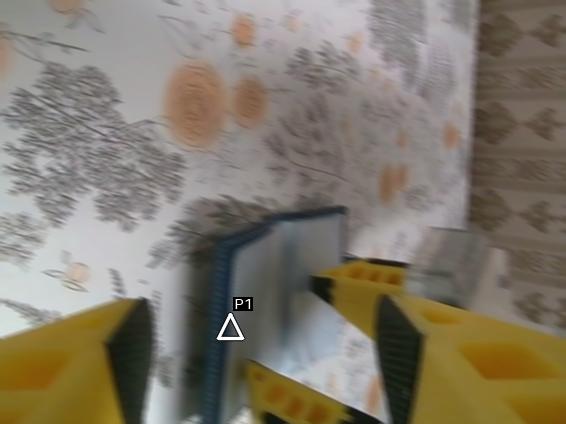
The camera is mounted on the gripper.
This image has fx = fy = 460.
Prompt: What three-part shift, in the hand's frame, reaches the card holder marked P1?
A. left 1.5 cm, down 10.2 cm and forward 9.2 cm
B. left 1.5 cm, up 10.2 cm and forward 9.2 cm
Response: A

